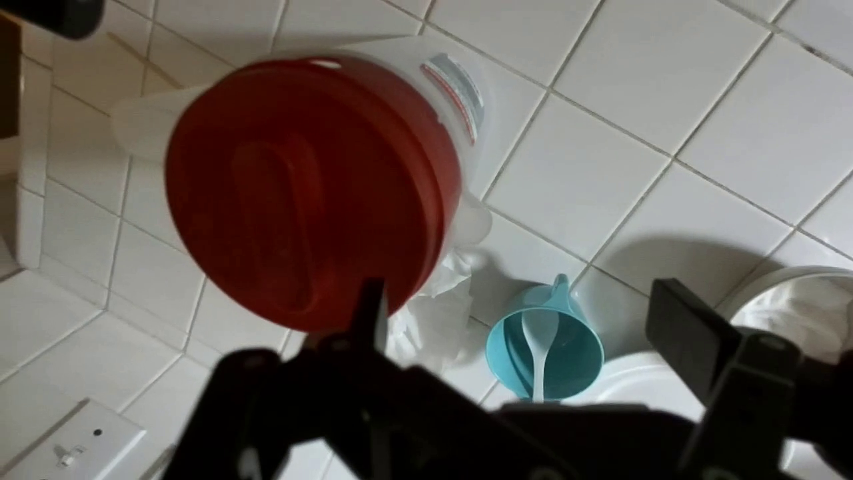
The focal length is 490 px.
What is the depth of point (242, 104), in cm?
17.5
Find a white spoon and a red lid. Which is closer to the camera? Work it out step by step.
White spoon: at (540, 321), depth ≈ 44.9 cm
Red lid: at (312, 164), depth ≈ 17.7 cm
Depths: 17.7 < 44.9
Closer: red lid
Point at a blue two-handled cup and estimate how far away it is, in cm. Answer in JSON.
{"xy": [576, 354], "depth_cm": 44.8}
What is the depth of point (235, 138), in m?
0.179
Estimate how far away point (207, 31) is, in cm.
42.9
